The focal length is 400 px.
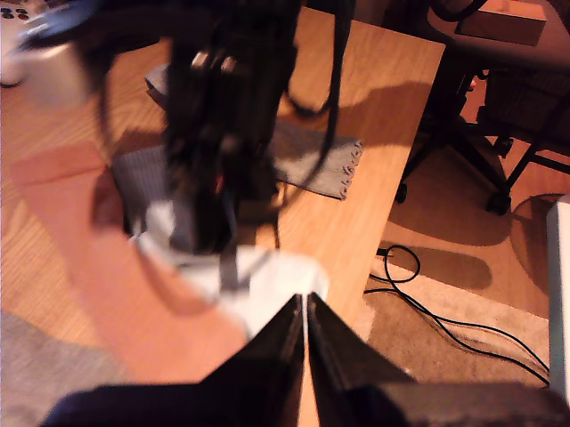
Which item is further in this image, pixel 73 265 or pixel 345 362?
pixel 73 265

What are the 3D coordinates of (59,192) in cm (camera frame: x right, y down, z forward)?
(-17.7, -2.0, 31.0)

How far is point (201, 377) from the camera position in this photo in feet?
0.78

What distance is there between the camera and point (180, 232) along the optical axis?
27.0 cm

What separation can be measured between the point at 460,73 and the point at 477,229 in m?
0.53

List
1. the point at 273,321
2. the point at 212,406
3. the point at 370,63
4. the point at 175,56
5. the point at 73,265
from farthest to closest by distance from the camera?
the point at 370,63, the point at 73,265, the point at 175,56, the point at 273,321, the point at 212,406

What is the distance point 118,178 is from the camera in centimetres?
34.4

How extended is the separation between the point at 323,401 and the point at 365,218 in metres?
0.27

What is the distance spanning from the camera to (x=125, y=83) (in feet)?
1.47

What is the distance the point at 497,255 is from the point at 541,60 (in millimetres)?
603

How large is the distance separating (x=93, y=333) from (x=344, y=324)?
0.22 meters

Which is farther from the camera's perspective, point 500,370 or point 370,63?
point 500,370

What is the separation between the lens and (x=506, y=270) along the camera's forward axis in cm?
129.8

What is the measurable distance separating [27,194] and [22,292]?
0.307 feet

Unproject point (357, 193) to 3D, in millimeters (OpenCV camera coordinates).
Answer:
(62, -23, 373)

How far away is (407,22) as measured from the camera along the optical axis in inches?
54.68

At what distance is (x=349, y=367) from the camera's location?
0.08 m

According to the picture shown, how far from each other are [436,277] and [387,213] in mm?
981

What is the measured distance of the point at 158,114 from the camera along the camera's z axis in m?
0.42

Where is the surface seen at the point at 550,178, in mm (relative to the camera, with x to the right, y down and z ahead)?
(1050, -162, 1637)

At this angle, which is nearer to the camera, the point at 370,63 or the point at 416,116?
the point at 416,116

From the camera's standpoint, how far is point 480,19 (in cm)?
110.1

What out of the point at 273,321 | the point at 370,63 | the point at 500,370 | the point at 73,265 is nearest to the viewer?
the point at 273,321
